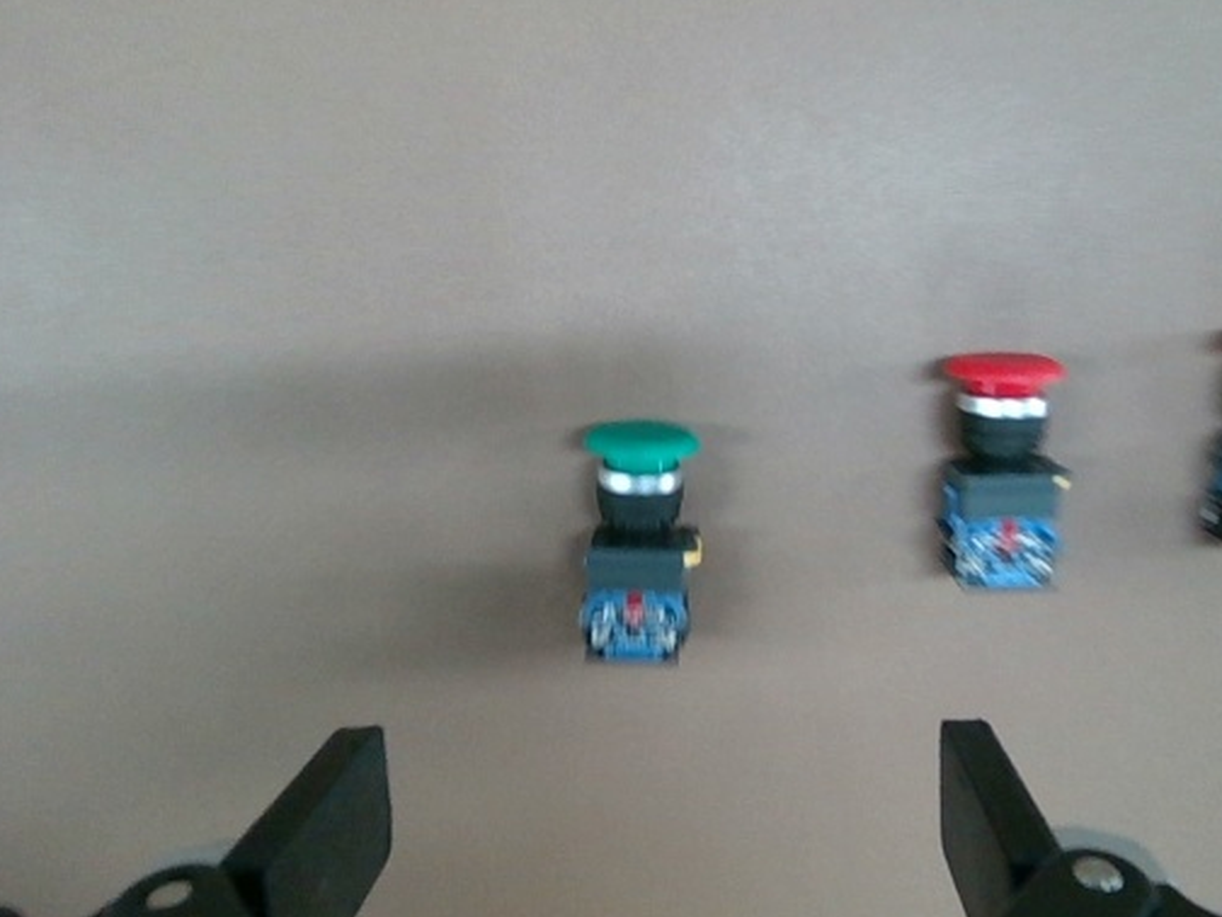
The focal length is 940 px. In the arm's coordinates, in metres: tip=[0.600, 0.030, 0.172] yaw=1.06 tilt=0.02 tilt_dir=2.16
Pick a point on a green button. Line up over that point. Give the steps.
Green button: pixel (641, 573)
Where the gripper would land: (686, 518)
Offset right in the image ~ -0.015 m
Offset up in the image ~ -0.014 m
Image right, in the arm's axes = (cos(yaw), sin(yaw)) = (cos(1.06), sin(1.06)) = (0.489, 0.872)
Image up, in the arm's axes = (-sin(yaw), cos(yaw)) = (-0.872, 0.489)
Move = offset right * image right + offset up * image up = -0.015 * (0.489, 0.872) + (-0.014) * (-0.872, 0.489) = (0.005, -0.020) m
New position = tip + move = (0.600, 0.030) + (0.005, -0.020) = (0.605, 0.010) m
Length of the move = sqrt(0.005**2 + (-0.020)**2) = 0.021 m
Lined up to begin with (within 0.02 m)? 0.021 >= 0.02, so no
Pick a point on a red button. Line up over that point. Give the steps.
Red button: pixel (1002, 496)
Where the gripper would land: (686, 518)
Offset right in the image ~ 0.104 m
Offset up in the image ~ 0.010 m
Image right, in the arm's axes = (cos(yaw), sin(yaw)) = (cos(1.06), sin(1.06)) = (0.489, 0.872)
Image up, in the arm's axes = (-sin(yaw), cos(yaw)) = (-0.872, 0.489)
Move = offset right * image right + offset up * image up = 0.104 * (0.489, 0.872) + 0.010 * (-0.872, 0.489) = (0.042, 0.096) m
New position = tip + move = (0.600, 0.030) + (0.042, 0.096) = (0.642, 0.126) m
Length of the move = sqrt(0.042**2 + 0.096**2) = 0.105 m
Lined up to begin with (within 0.02 m)? 0.105 >= 0.02, so no
